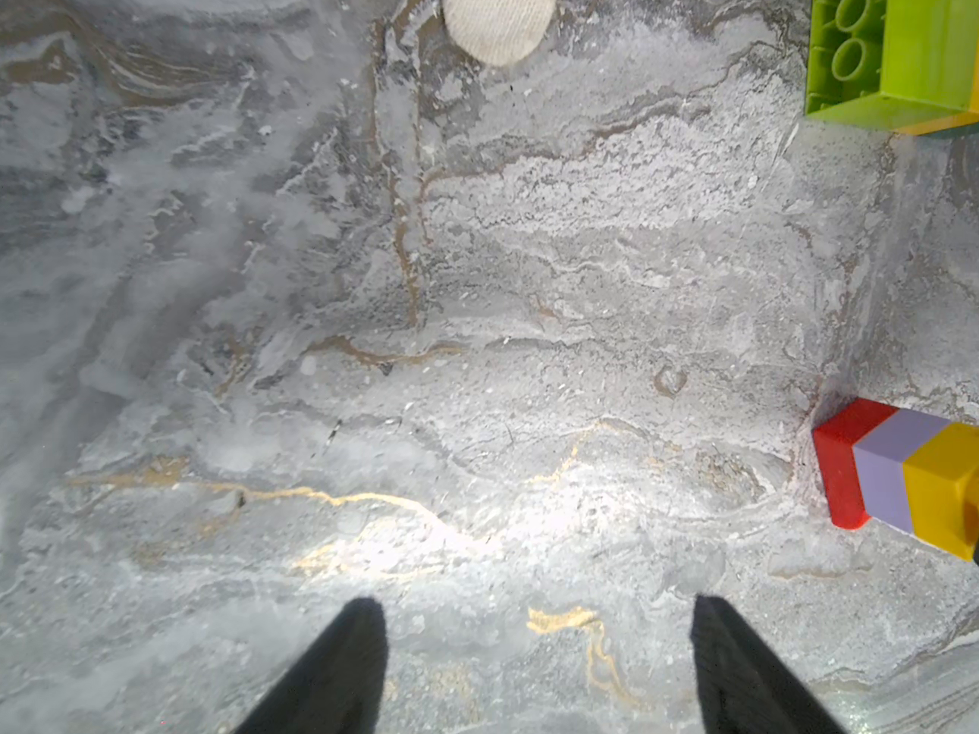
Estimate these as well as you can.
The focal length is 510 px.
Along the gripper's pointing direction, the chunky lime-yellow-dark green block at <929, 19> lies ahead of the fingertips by 14.4 cm.
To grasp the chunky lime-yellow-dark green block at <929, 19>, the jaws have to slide right.
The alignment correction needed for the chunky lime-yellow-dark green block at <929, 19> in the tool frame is 13.6 cm right and 10.2 cm up.
